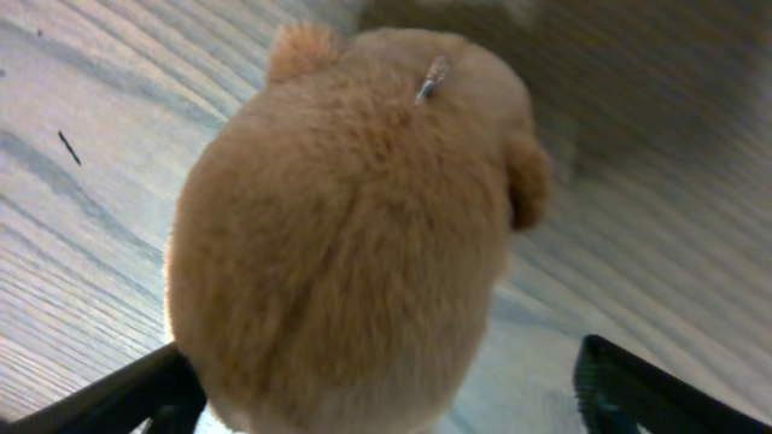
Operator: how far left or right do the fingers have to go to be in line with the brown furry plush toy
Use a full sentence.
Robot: The arm's lateral step to align the jaws with the brown furry plush toy is 4mm to the left.
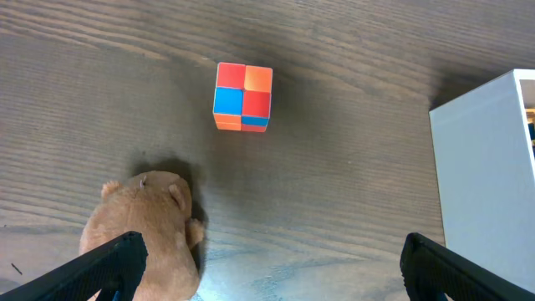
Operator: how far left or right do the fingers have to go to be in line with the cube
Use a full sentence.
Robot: The arm's lateral step to align the jaws with the cube is 23mm to the left.
